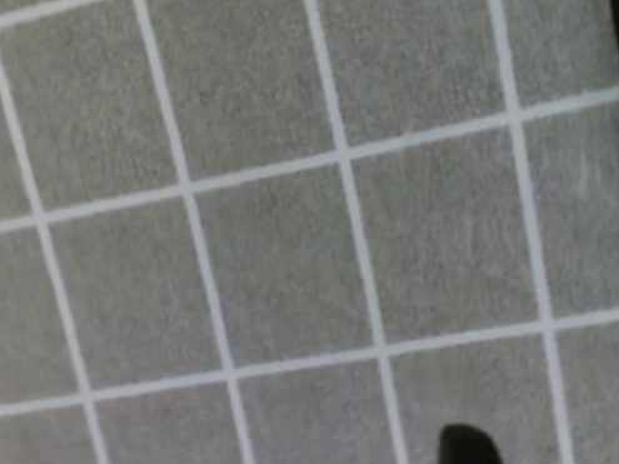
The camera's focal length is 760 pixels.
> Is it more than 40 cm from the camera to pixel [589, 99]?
no
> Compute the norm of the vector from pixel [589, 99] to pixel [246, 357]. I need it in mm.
roughly 99 mm
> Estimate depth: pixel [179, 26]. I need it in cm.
Close to 17.8 cm.
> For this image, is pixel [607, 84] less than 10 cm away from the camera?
no
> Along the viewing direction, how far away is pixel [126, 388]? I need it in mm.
The depth is 193 mm.
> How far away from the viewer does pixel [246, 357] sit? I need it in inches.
I'd estimate 7.4 in.
